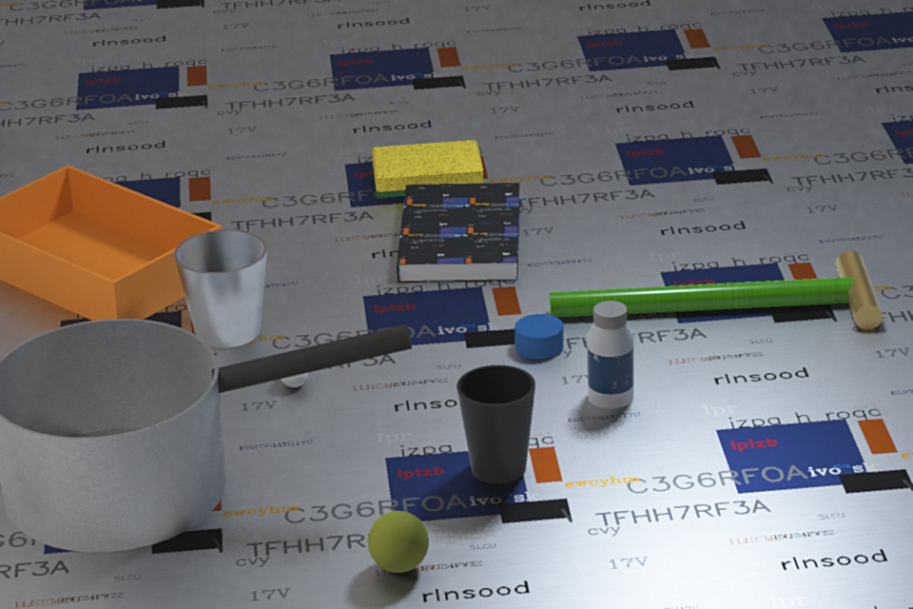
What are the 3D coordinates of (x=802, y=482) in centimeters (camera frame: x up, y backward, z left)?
(-15.5, -222.3, -30.0)

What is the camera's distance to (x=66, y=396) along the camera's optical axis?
7.559 ft

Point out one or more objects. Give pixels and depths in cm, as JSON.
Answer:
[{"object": "cup", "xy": [223, 284], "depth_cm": 241.7}, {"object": "pot", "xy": [126, 396], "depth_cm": 232.0}]

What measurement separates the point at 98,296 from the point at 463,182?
0.441m

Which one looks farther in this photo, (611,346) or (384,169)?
(384,169)

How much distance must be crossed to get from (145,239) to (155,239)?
17 millimetres

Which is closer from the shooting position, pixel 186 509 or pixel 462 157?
pixel 186 509

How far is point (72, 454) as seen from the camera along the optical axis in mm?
2121

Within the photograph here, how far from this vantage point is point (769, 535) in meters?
2.156

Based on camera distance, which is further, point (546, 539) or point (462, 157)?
point (462, 157)

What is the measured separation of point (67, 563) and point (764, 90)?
1.123m

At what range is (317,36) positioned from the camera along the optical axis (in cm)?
310.7

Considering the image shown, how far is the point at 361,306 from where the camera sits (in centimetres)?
252.3

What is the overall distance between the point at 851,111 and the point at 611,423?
706 mm

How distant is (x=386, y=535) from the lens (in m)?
2.101

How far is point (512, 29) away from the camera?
3.103m

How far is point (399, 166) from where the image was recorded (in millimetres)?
2734

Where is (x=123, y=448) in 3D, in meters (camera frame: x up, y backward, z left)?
(-0.119, -2.122, 0.276)
